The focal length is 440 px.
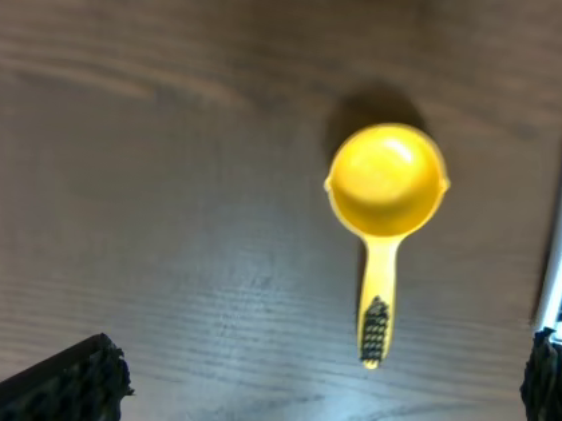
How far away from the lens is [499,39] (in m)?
0.254

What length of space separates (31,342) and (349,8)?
28.9 centimetres

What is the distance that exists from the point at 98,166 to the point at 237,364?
152 millimetres

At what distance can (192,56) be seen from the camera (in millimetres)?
268

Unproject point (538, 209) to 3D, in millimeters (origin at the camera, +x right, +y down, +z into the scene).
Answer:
(166, -1, 263)

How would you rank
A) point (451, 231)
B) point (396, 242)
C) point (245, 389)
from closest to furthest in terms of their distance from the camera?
point (396, 242)
point (451, 231)
point (245, 389)

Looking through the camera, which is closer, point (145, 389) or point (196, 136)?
point (196, 136)

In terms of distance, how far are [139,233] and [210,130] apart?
78 millimetres

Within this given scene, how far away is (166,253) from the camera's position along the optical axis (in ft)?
0.924

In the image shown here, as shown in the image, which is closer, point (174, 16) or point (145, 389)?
point (174, 16)

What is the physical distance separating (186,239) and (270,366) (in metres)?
0.099

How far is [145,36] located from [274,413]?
0.252 meters

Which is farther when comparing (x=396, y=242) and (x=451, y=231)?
(x=451, y=231)

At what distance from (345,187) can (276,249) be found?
0.193 feet

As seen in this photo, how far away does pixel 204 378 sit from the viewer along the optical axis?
11.40 inches

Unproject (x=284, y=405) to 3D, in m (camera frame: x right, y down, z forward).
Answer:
(0.003, 0.130, 0.288)

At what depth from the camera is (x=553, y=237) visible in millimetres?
264

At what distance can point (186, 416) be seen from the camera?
29.3cm

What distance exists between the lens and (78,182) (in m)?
0.280

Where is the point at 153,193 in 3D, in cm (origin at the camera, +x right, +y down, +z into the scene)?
(-7.8, -1.1, 27.8)

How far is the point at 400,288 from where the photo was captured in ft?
0.902

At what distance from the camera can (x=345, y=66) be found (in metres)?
0.262

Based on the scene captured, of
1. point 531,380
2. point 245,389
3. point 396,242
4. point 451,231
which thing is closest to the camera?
point 531,380
